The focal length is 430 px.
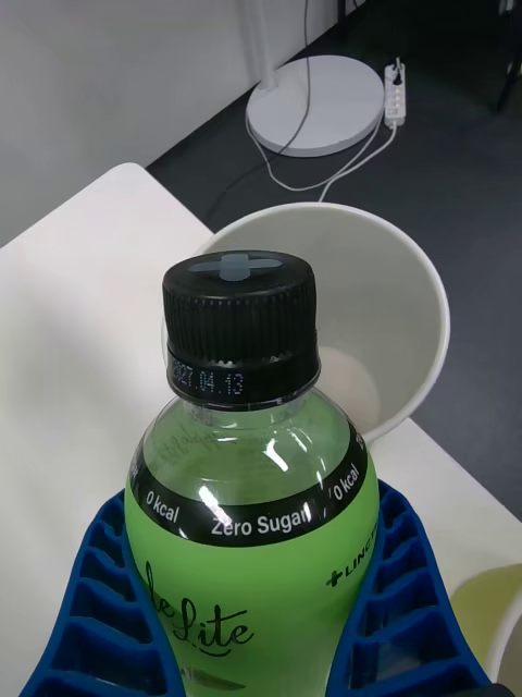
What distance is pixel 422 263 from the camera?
12.39 inches

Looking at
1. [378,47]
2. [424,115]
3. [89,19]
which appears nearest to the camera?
[89,19]

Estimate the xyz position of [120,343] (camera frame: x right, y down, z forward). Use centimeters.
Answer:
(-19.3, -1.2, 60.6)

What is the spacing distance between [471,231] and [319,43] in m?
1.274

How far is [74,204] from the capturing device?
2.438 ft

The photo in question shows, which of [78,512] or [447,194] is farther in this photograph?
[447,194]

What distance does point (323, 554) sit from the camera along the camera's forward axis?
10.2cm

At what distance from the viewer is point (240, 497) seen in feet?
0.332

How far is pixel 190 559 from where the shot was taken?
100 mm

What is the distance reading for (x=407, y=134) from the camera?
1645mm

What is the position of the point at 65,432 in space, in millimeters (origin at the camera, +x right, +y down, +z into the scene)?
(-252, 106, 564)

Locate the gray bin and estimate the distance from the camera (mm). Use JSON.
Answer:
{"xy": [364, 317], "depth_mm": 439}

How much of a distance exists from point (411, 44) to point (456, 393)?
162.8 centimetres

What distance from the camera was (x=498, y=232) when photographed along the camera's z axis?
1.391 m

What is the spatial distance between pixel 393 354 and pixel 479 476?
2.860 ft

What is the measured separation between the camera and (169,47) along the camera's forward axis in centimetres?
154.6

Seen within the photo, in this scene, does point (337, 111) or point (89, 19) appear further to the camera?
point (337, 111)

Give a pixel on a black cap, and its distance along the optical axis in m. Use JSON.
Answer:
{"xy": [243, 317], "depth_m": 0.091}

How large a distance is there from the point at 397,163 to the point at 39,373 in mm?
1486
